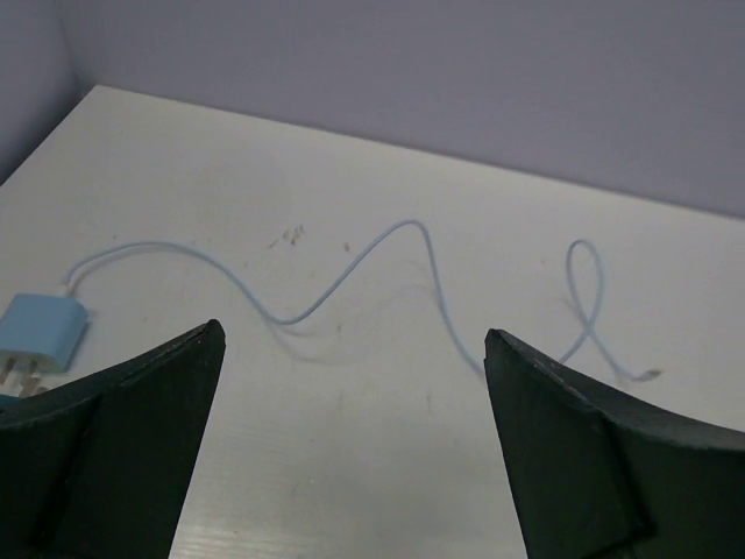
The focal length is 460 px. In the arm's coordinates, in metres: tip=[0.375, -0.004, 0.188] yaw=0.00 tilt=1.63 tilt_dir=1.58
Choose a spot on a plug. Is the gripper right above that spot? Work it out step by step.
Plug: pixel (42, 326)
Going straight down, the gripper lands at: (303, 501)
Offset right in the image ≈ -0.176 m
Offset up in the image ≈ 0.081 m
Image right, in the arm's axes = (cos(yaw), sin(yaw)) = (cos(0.00), sin(0.00)) = (1.000, 0.000)
Image up, in the arm's axes = (-sin(yaw), cos(yaw)) = (0.000, 1.000)
Move = offset right · image right + offset up · image up = -0.176 · (1.000, 0.000) + 0.081 · (0.000, 1.000) = (-0.176, 0.081) m
Target = tip + move = (0.375, -0.004) + (-0.176, 0.081) = (0.199, 0.077) m
Length of the move = √((-0.176)² + 0.081²) = 0.194 m
Lined up (within 0.02 m)? 0.194 ≥ 0.02, so no
